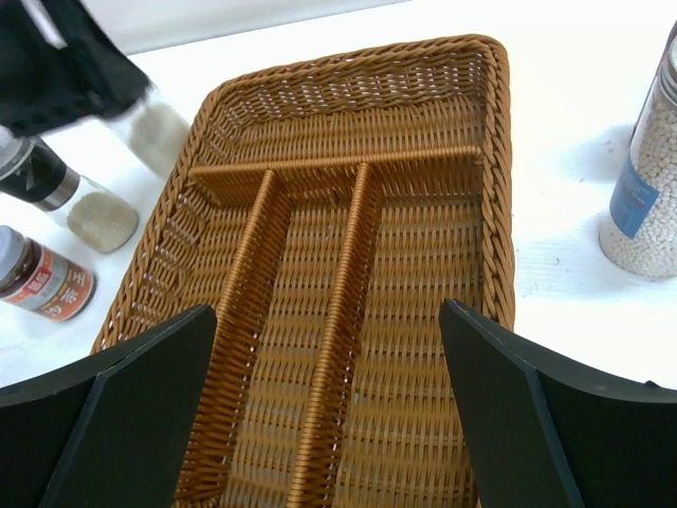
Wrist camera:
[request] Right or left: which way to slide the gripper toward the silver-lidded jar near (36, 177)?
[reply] left
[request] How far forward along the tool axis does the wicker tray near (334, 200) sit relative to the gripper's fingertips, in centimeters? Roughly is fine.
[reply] 19 centimeters
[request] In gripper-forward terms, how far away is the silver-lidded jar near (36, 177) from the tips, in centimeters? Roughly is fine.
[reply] 21 centimeters
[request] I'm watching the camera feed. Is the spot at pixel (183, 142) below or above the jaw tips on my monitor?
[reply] above
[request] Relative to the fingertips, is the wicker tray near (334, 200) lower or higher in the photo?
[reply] higher
